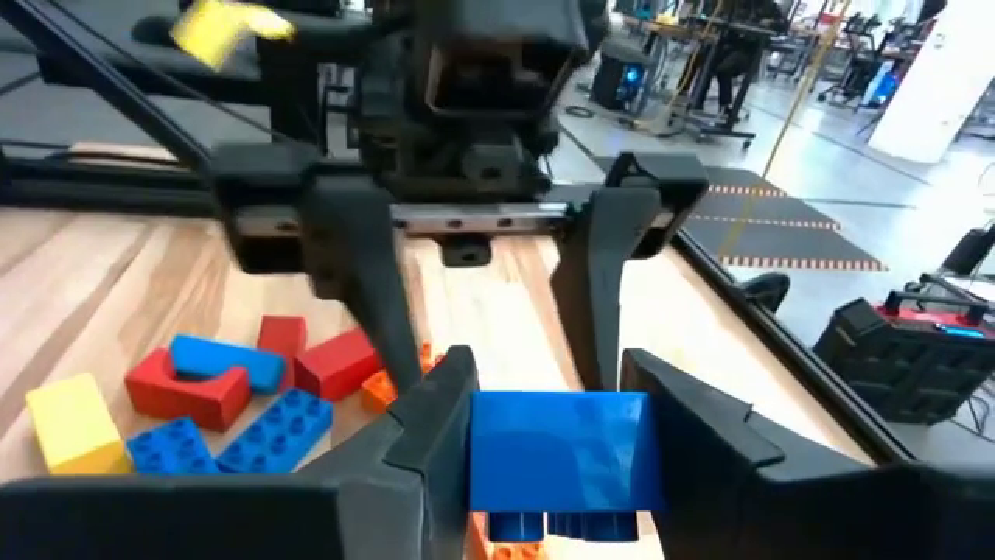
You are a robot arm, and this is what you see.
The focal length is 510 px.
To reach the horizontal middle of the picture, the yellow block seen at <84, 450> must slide right.
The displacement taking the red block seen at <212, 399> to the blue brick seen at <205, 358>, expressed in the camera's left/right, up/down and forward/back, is 23 mm left, 19 mm up and 33 mm forward.
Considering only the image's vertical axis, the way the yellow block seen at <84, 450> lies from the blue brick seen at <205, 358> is down.
